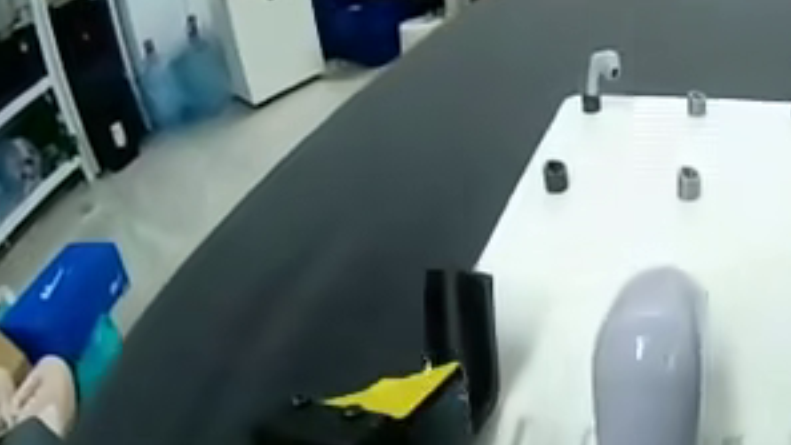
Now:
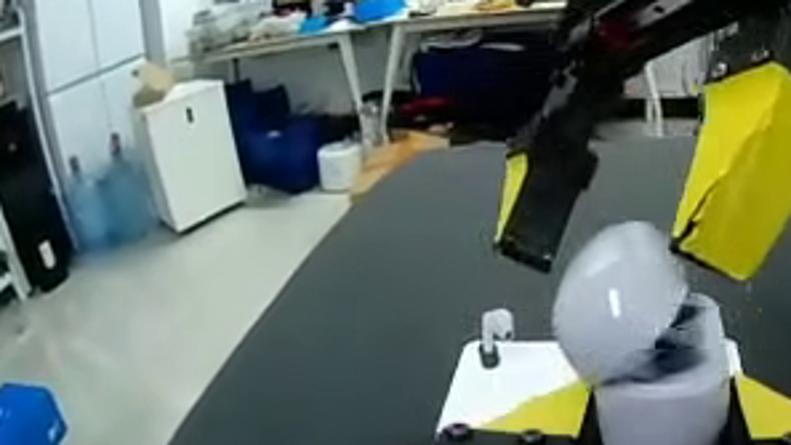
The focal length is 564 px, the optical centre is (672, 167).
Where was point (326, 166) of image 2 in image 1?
[407, 38]
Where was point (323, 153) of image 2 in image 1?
[405, 26]
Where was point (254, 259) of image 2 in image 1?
hidden
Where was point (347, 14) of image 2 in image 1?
out of view
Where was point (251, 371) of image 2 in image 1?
[341, 132]
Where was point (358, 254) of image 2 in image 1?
[457, 46]
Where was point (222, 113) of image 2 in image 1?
out of view
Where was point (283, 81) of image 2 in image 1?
out of view
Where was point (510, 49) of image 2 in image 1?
out of view
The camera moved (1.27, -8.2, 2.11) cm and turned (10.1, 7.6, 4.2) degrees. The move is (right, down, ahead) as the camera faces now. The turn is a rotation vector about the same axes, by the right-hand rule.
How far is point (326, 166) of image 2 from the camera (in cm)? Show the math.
Match in image 1: (407, 38)
Lens distortion: too large to triangulate
Depth by eye ~ 228.4 cm
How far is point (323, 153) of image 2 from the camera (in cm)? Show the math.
Match in image 1: (405, 26)
Lens distortion: too large to triangulate
Depth by eye ~ 228.4 cm
